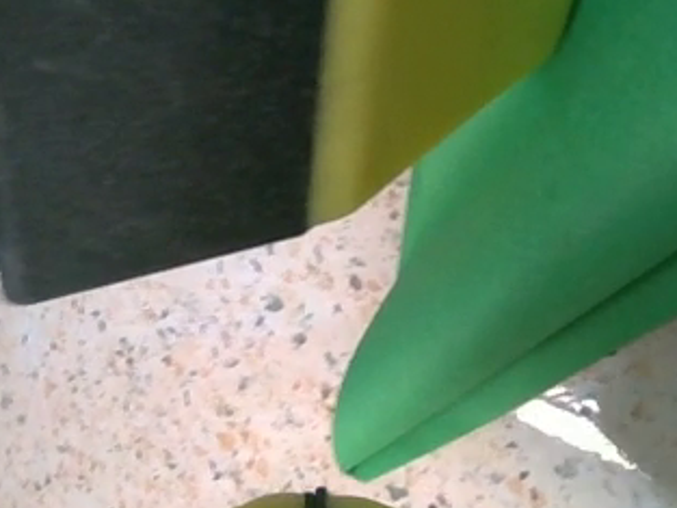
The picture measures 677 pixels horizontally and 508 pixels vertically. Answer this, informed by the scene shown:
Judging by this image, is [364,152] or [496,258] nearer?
[364,152]

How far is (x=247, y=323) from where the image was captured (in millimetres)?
154

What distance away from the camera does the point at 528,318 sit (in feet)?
0.335

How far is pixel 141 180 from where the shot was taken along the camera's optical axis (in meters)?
0.081

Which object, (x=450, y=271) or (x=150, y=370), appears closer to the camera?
(x=450, y=271)

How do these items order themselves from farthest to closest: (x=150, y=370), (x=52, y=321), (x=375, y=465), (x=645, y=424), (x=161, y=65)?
(x=52, y=321) → (x=150, y=370) → (x=375, y=465) → (x=645, y=424) → (x=161, y=65)

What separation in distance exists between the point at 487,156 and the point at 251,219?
0.112 ft

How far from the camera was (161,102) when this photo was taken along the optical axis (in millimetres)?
76

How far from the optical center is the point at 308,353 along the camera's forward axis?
14.3cm

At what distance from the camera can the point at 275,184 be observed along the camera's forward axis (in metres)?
0.083

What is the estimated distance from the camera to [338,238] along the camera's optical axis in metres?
0.134

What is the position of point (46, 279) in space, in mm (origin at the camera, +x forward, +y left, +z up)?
(88, 31, -3)

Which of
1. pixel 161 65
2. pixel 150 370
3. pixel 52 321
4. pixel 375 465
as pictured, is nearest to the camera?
pixel 161 65

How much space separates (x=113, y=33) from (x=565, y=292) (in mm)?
58

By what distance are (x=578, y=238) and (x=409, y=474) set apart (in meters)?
0.052

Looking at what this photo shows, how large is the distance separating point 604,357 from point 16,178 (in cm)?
7.0

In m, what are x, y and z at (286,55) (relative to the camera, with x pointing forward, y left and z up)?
(0.074, 0.005, 0.018)

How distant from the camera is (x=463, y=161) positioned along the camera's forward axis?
10.8 cm

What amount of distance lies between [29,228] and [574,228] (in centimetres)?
5.8

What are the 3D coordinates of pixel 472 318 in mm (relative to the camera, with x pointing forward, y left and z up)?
(106, -17, -8)

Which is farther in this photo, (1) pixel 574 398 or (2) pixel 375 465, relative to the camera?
(2) pixel 375 465

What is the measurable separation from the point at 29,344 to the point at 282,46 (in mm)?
174

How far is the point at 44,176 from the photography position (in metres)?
0.079
